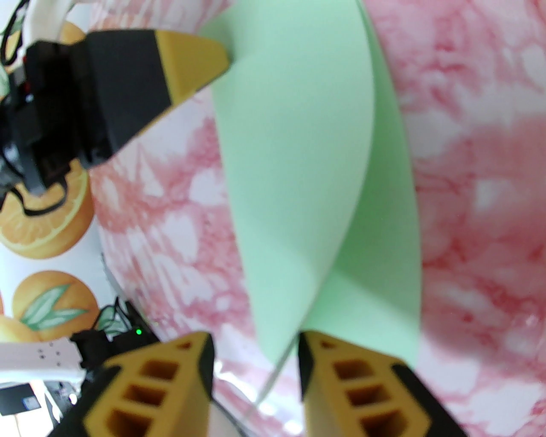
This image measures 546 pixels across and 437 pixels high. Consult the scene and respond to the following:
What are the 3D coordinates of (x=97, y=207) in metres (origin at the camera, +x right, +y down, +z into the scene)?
(-0.324, -0.002, 0.510)

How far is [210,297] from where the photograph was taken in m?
0.210

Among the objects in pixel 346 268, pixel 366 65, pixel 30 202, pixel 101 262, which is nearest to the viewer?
pixel 366 65

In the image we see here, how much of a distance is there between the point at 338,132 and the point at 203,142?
9.3cm

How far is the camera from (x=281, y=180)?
5.06 inches

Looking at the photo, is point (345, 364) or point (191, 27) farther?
point (191, 27)

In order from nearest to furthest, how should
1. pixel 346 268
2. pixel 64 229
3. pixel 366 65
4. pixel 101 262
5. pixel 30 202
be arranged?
pixel 366 65 → pixel 346 268 → pixel 30 202 → pixel 64 229 → pixel 101 262

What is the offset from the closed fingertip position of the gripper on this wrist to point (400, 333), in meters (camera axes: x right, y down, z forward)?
(0.055, 0.002, 0.006)

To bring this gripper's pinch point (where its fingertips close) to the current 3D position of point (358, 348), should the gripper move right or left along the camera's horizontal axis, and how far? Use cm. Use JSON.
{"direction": "right", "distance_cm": 2.7}

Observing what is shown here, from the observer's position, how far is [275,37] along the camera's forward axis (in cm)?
11.0

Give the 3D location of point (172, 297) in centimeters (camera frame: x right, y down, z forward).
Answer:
(-8.8, 9.2, 27.6)

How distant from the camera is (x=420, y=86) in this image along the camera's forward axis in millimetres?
73

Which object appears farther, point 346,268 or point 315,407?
point 346,268

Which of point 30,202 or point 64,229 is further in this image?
point 64,229

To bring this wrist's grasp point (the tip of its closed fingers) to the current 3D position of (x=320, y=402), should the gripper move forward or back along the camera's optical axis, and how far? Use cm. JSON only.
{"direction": "back", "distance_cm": 3.1}

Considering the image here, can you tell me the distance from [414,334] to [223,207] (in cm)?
12.3

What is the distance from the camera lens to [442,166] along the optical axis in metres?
0.075

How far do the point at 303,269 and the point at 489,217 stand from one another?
0.283 ft

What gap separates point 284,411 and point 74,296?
26.50 inches

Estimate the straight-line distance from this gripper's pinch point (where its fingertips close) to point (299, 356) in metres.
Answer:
0.014

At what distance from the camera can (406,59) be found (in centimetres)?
7.3

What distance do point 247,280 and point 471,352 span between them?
129mm

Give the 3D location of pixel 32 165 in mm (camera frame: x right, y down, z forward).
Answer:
(-93, -18, 87)

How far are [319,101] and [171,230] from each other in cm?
17.3

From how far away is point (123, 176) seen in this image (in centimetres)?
31.6

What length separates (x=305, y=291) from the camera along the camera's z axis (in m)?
0.132

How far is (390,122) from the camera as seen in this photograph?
85 mm
